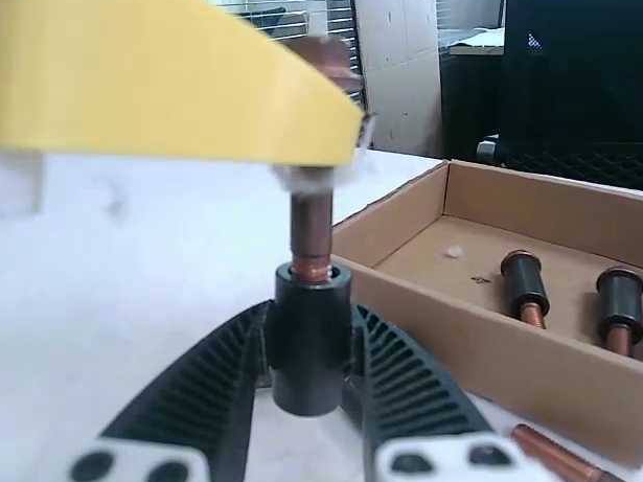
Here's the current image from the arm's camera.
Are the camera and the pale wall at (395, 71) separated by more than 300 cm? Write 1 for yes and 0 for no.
0

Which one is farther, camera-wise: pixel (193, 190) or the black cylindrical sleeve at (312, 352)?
pixel (193, 190)

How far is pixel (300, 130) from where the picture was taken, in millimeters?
90 mm

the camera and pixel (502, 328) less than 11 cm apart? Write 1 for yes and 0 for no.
0

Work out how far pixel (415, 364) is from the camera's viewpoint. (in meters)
0.103 m

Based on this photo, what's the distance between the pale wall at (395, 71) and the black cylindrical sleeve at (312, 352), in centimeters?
160.6 cm

